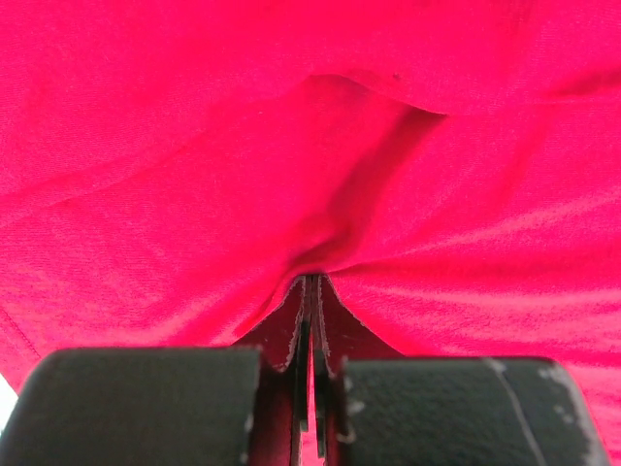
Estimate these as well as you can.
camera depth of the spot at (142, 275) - 5.9 inches
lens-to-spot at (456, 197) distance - 5.0 inches
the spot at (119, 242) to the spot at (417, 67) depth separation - 1.5 inches
